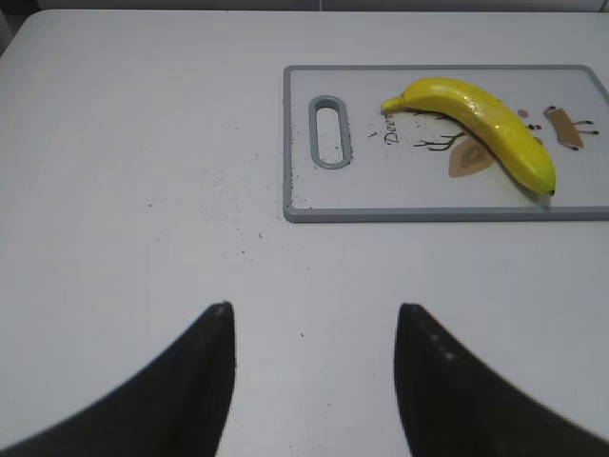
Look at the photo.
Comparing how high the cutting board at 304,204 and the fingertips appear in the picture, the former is higher.
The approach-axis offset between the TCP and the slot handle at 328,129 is 39.3 cm.
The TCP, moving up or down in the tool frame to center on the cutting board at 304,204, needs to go 6.8 cm down.
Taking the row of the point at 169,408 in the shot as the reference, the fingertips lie above it.
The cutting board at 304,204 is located 30.9 cm from the end effector's fingertips.
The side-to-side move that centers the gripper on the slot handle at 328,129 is 1.8 cm right.
